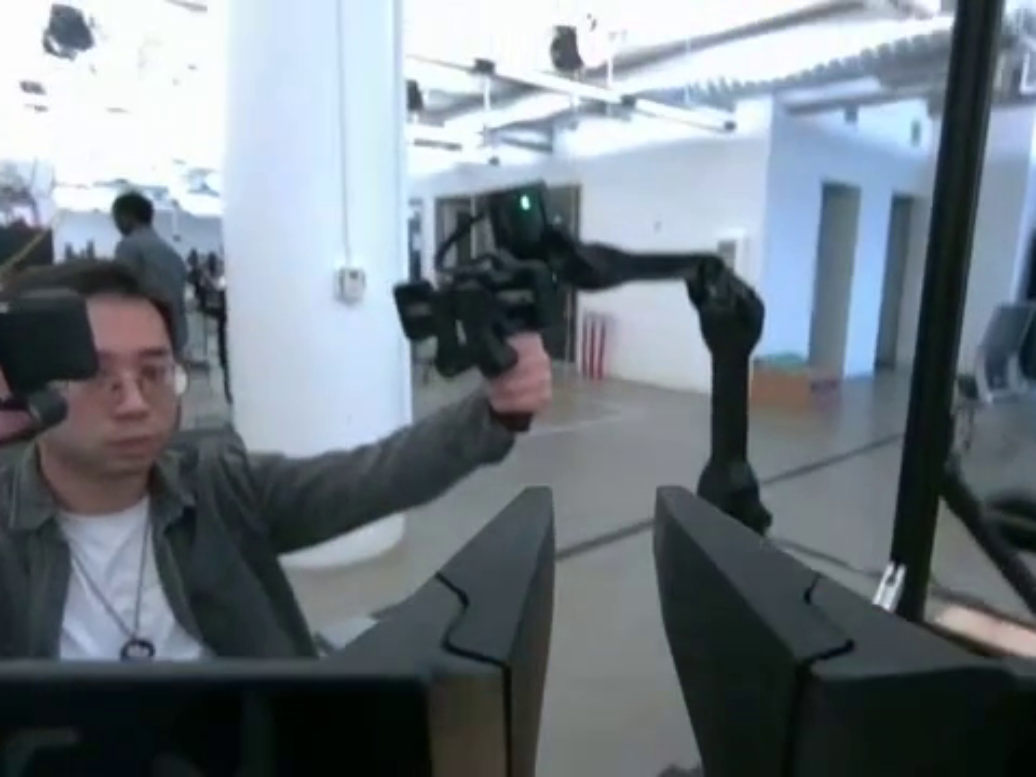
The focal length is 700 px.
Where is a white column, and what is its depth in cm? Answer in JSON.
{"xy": [316, 50], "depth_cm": 239.1}
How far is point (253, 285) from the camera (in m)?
2.565
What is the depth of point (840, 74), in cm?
477.9
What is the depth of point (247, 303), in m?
2.592
